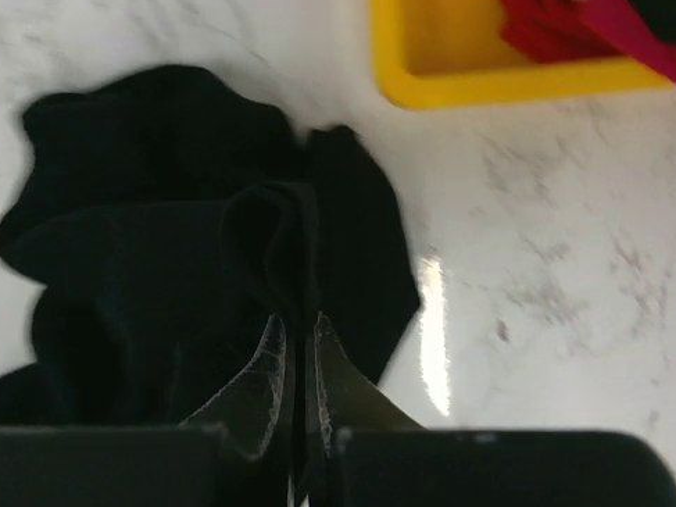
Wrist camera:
Prompt: I'd like the distance from the camera to the spot at pixel (458, 375).
Response: roughly 0.294 m

Prompt: What's the range from the camera to the spot at pixel (67, 360)?
Response: roughly 0.290 m

Prompt: In terms of distance to the camera, which is greater: the spot at pixel (60, 324) or the spot at pixel (592, 86)?
Response: the spot at pixel (60, 324)

